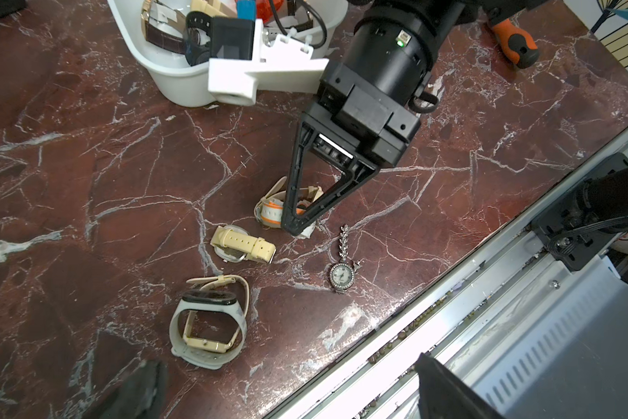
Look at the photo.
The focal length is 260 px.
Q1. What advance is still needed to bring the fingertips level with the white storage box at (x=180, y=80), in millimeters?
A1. 228 millimeters

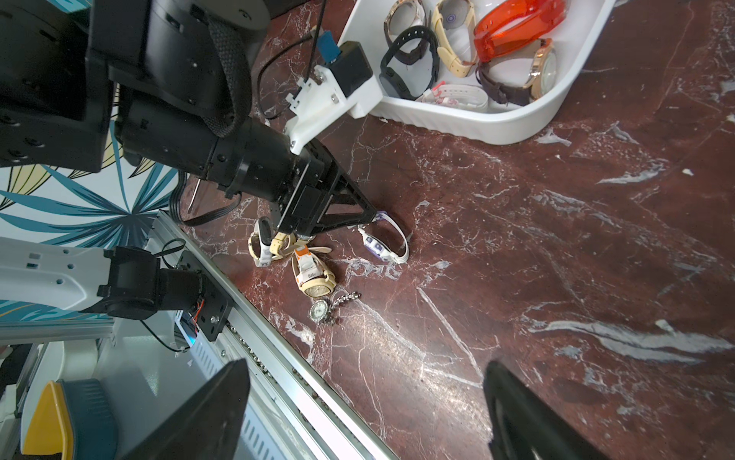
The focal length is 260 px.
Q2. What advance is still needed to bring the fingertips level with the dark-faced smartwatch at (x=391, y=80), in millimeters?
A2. 252 millimeters

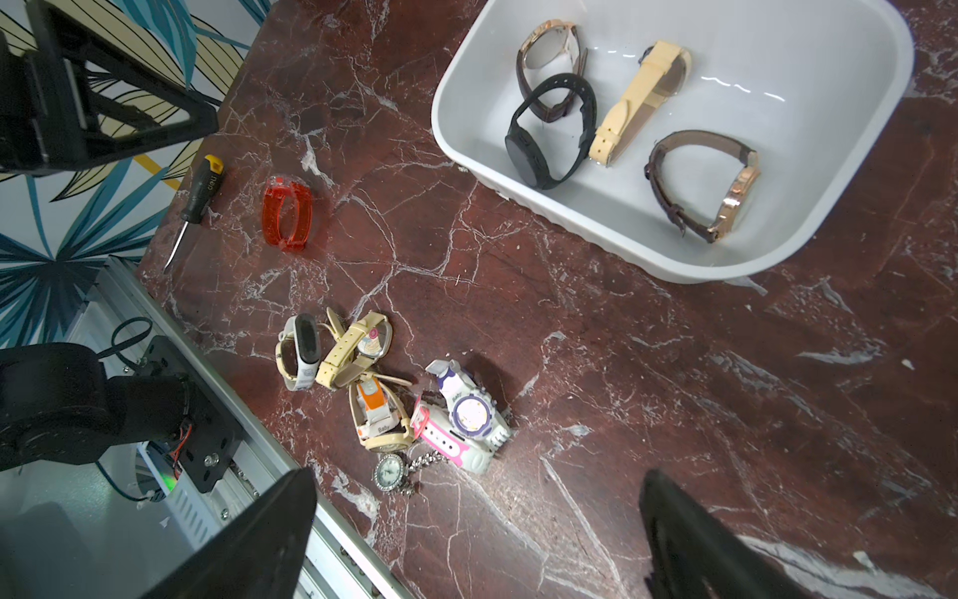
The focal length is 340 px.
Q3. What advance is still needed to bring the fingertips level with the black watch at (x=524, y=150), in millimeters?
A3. 200 millimeters

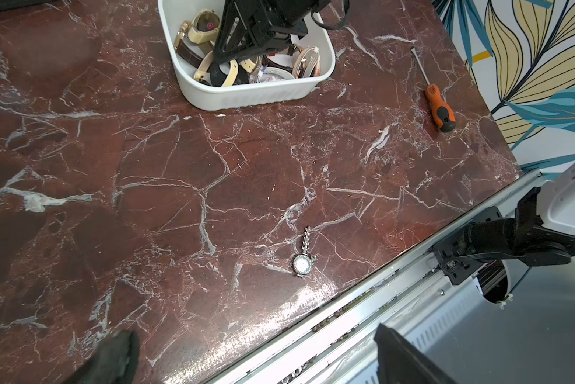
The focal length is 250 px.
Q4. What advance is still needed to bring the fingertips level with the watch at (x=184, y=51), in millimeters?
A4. 338 millimeters

